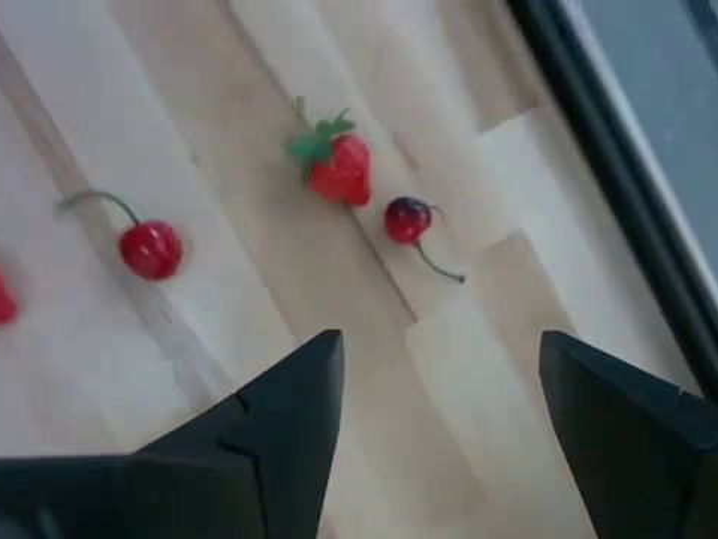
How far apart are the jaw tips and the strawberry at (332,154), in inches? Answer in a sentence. From the end effector fingertips to the strawberry at (332,154) it is 5.2 in.
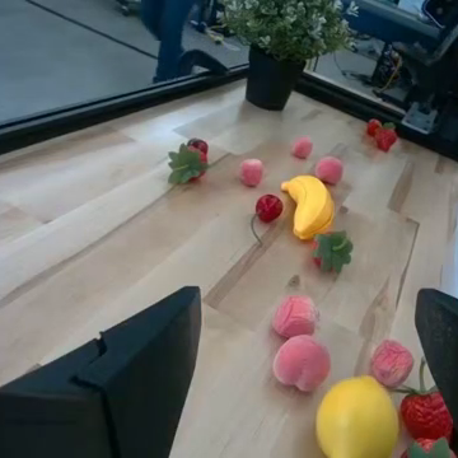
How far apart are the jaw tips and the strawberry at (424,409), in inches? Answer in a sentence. From the end effector fingertips to the strawberry at (424,409) it is 6.6 in.
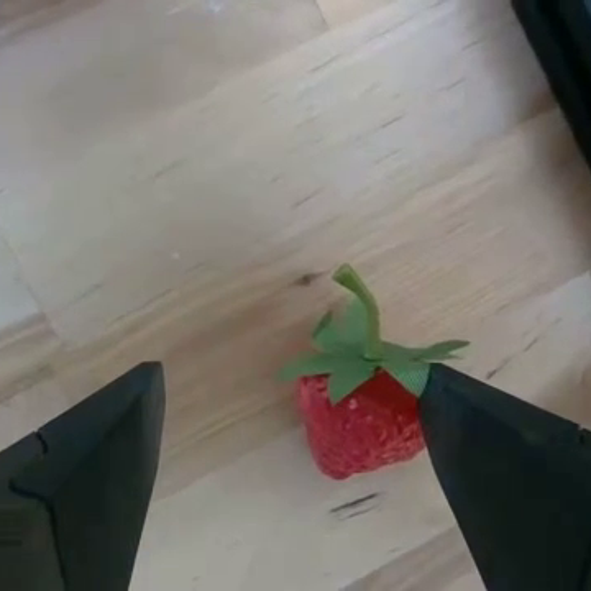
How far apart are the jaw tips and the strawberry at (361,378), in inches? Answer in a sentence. From the end effector fingertips to the strawberry at (361,378) it is 0.9 in.
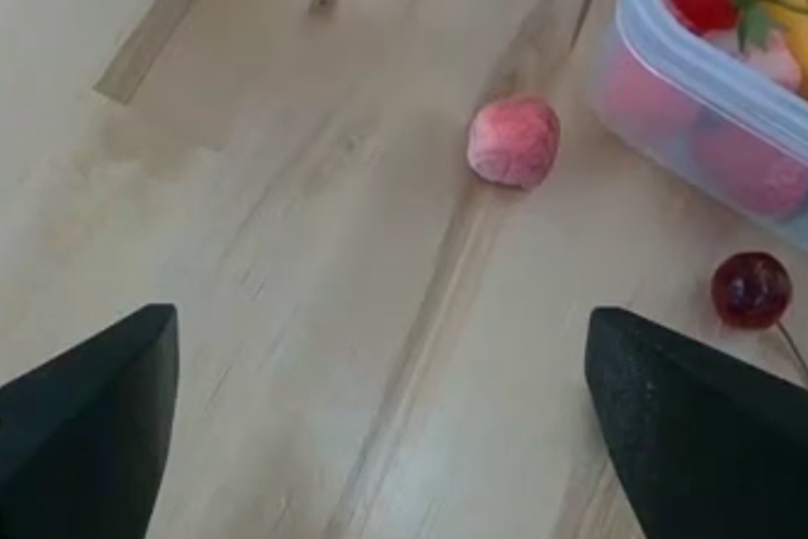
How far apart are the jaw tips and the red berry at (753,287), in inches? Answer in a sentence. From the end effector fingertips to the red berry at (753,287) it is 6.7 in.
